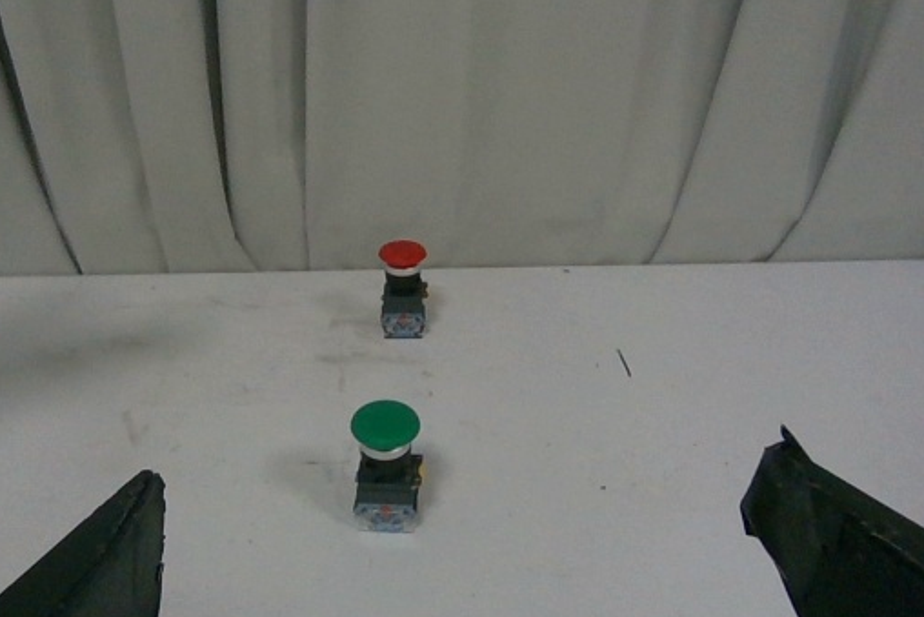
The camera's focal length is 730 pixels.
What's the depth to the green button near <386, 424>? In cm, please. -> The green button near <386, 424> sits about 41.1 cm away.
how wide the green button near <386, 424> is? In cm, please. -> Something like 3.8 cm.
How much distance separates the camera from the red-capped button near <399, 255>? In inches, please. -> I'd estimate 22.7 in.
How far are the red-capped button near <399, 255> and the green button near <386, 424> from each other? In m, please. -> 0.198 m
